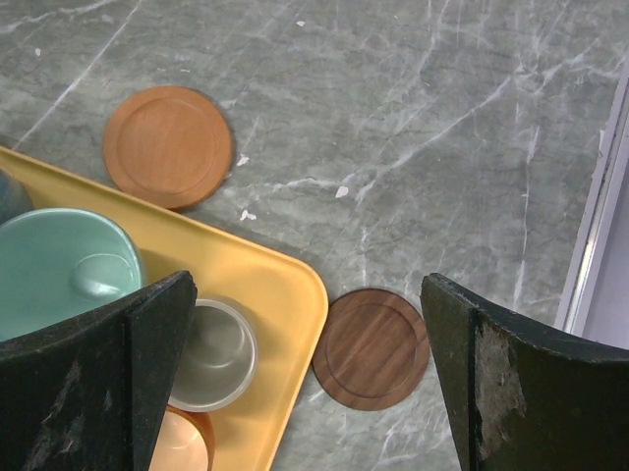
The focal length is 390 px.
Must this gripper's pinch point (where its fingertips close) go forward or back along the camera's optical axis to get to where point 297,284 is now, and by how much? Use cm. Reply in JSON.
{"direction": "forward", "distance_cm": 13.4}

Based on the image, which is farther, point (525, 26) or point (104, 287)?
point (525, 26)

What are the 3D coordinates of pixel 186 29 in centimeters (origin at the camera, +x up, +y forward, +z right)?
(15.2, 28.6, -10.1)

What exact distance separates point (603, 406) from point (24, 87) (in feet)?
1.176

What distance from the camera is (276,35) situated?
293 millimetres

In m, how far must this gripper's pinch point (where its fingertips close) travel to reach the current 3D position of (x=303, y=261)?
0.140

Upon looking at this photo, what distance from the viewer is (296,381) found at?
27.6 cm

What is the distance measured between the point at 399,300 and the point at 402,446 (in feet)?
0.367

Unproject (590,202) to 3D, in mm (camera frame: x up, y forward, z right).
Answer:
(25, 316, 221)

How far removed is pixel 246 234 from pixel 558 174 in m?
0.254

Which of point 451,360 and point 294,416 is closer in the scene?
point 451,360

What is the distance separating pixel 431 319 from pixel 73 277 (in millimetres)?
246

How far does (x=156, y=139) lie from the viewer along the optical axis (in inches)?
10.88

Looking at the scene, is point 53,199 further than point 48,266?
Yes

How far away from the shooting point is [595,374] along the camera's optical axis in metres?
0.055

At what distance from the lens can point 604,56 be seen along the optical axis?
12.56 inches

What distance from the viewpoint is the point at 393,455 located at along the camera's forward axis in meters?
0.290

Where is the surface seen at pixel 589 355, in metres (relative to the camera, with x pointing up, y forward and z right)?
(-0.021, 0.066, 0.046)

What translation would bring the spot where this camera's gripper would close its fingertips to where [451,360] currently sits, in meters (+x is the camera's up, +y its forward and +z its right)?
(-0.021, -0.035, 0.042)

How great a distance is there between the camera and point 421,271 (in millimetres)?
297

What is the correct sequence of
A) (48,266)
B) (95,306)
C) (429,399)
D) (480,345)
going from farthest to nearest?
(429,399)
(95,306)
(48,266)
(480,345)

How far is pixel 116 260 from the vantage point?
26.6 centimetres

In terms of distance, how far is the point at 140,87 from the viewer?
281 millimetres

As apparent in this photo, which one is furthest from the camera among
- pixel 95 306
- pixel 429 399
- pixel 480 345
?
pixel 429 399

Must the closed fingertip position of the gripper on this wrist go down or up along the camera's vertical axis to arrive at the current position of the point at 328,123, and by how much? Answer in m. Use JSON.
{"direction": "up", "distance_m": 0.100}

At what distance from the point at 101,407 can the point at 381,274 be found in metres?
0.228
